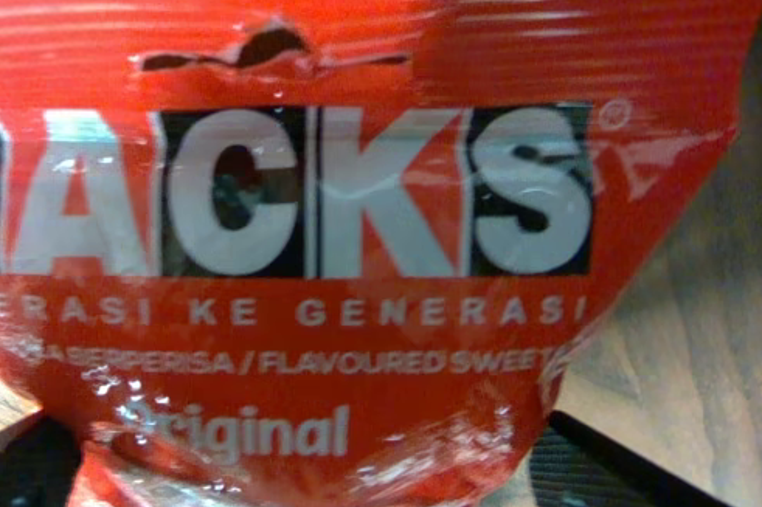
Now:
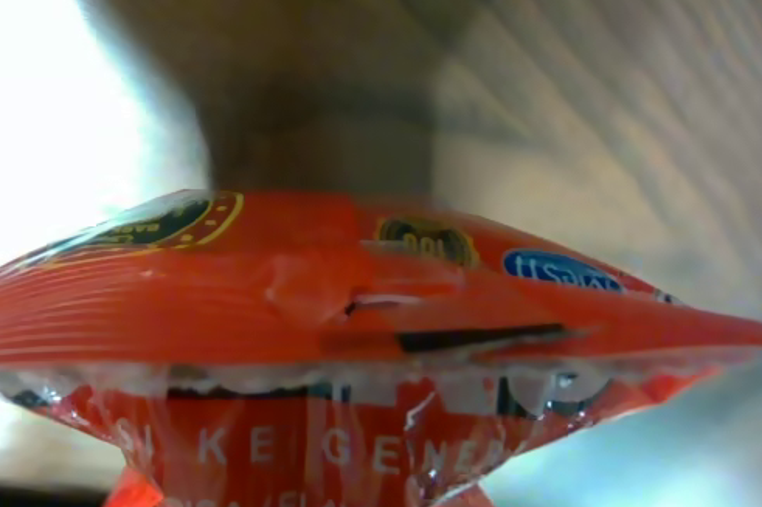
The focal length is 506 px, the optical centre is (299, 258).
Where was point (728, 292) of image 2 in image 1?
out of view
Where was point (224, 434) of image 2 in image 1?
moved
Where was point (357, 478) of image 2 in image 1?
on the gripper
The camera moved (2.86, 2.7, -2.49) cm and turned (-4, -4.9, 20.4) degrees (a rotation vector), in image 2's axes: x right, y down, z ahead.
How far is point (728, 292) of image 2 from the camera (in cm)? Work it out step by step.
Same point in image 1: out of view, so can't triangulate
Estimated depth ≈ 21.4 cm
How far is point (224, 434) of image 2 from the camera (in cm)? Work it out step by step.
Same point in image 1: it moved, so can't triangulate
Estimated depth ≈ 5.9 cm
